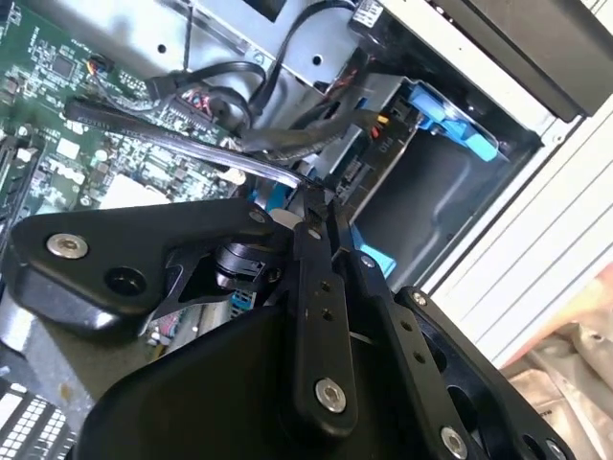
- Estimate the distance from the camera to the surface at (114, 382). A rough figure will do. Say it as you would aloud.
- Six centimetres.
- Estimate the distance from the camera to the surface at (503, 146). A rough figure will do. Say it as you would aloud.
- Eighteen centimetres.
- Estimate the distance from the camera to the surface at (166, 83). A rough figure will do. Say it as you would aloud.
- Twenty-five centimetres.
